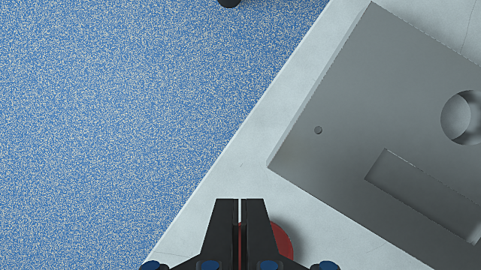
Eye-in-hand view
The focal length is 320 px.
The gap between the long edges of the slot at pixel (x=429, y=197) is 2.6 centimetres.
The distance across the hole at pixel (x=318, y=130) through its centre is 0.6 centimetres.
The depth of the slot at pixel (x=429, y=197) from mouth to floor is 0.4 centimetres.
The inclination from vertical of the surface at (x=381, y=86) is 90°.
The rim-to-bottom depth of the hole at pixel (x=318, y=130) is 0.5 centimetres.
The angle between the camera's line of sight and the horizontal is 84°.
